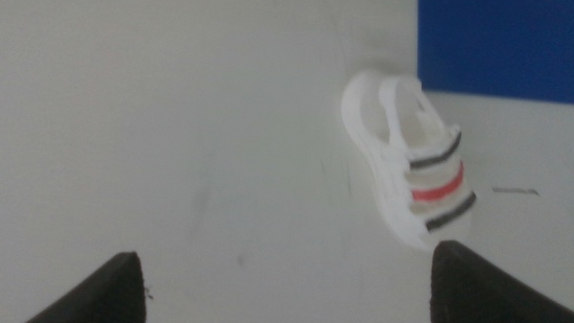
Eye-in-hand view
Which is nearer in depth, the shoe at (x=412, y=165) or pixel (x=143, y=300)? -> Pixel (x=143, y=300).
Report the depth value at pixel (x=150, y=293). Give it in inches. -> Looks like 11.0 in.
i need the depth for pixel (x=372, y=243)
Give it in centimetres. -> Looks like 31.3 cm.
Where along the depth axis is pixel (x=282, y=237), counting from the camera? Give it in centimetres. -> I'd estimate 29.9 cm.
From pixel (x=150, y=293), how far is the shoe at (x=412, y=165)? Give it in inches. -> roughly 6.8 in
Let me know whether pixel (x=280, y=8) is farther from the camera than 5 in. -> yes
